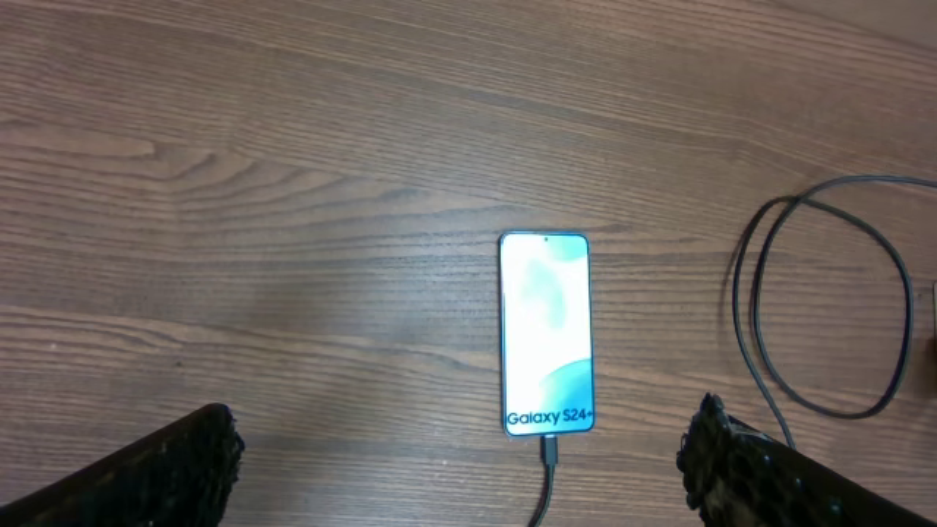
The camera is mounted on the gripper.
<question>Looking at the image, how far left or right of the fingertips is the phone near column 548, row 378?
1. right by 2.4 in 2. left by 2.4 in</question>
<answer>1</answer>
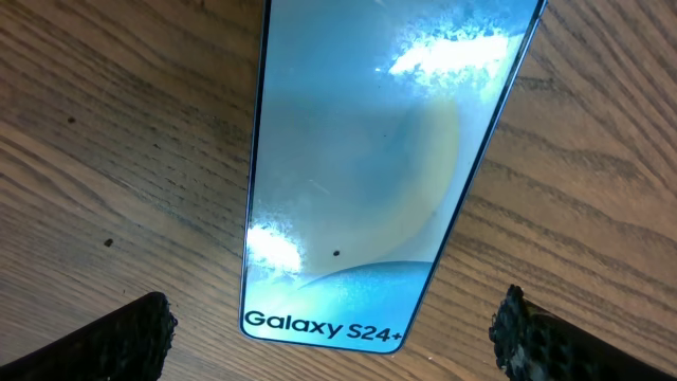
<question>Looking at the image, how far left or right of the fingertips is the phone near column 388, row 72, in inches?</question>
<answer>Right by 0.6 in</answer>
